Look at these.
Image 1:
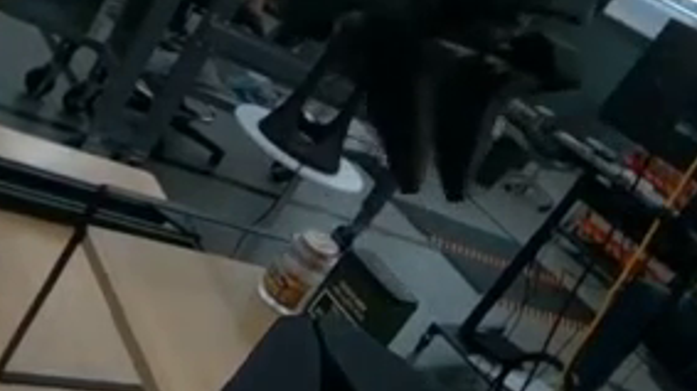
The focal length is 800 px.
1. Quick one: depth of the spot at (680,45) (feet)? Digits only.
9.6
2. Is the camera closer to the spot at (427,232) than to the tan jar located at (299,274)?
no
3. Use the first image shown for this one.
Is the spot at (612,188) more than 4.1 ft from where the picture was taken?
yes
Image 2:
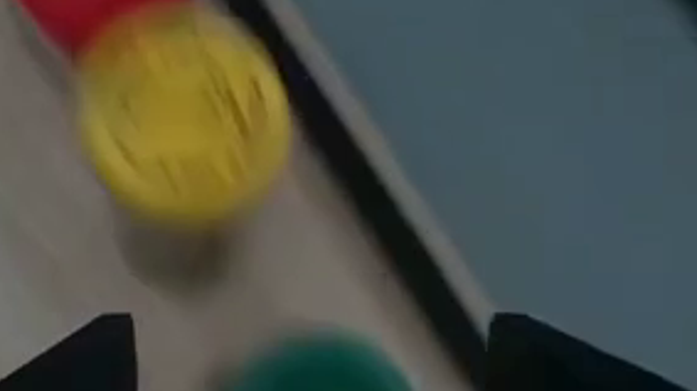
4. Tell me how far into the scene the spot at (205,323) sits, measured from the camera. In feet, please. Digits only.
0.9
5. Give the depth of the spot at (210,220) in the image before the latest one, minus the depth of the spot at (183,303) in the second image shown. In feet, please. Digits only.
8.9
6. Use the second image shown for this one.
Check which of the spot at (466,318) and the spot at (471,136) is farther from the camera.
spot at (471,136)
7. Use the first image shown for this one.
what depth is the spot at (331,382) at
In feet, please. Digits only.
0.3
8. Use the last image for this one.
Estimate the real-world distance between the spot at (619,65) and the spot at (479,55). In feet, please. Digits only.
0.7
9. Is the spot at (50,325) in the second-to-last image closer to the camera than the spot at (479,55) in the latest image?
yes
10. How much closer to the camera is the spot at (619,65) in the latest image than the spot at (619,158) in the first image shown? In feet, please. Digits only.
6.3
